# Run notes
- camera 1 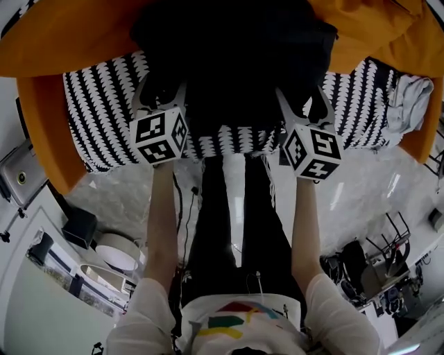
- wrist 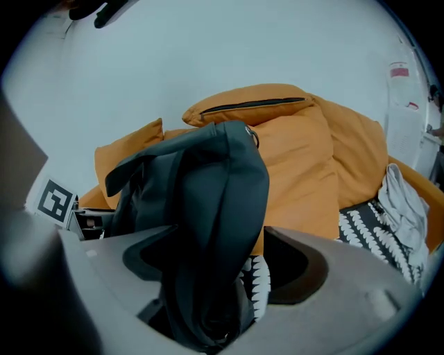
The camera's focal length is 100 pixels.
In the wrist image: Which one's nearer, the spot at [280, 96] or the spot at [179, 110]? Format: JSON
{"estimate": "spot at [280, 96]"}
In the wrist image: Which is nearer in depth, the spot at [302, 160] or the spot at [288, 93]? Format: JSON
{"estimate": "spot at [302, 160]"}
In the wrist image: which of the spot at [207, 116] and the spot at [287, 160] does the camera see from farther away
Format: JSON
{"estimate": "spot at [207, 116]"}
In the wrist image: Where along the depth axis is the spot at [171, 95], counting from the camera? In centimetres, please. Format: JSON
{"estimate_cm": 35.3}
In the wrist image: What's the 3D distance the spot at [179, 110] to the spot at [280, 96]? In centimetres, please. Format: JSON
{"estimate_cm": 38.0}
